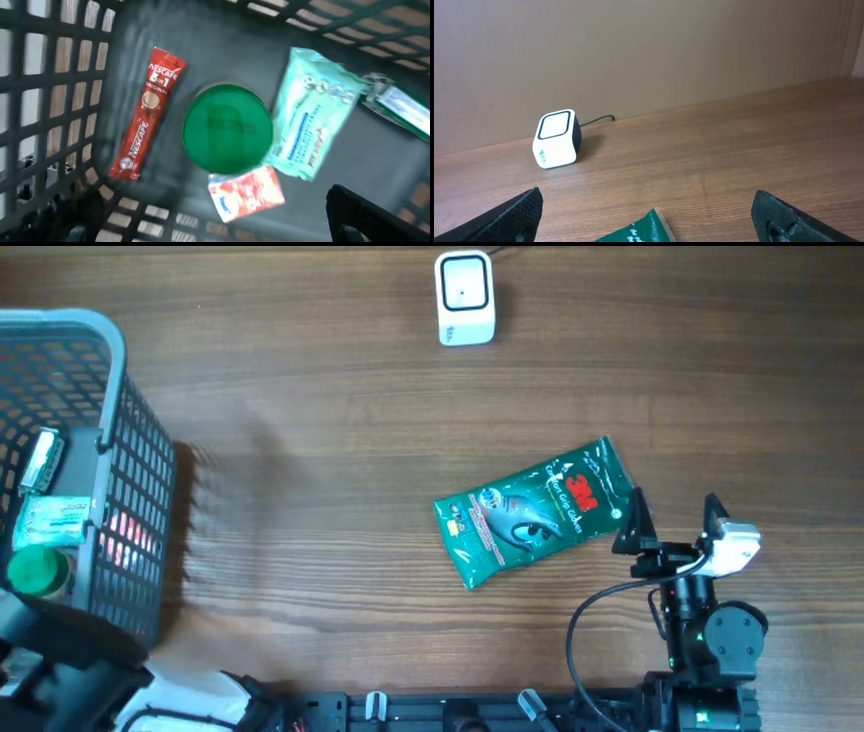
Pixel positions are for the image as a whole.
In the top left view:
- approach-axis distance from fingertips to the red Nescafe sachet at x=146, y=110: 5.9 inches
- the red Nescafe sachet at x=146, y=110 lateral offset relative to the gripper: left by 2.9 inches
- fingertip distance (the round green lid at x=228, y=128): 3.0 inches
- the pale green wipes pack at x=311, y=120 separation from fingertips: 6.7 inches
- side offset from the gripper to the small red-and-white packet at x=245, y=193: right by 1.4 inches
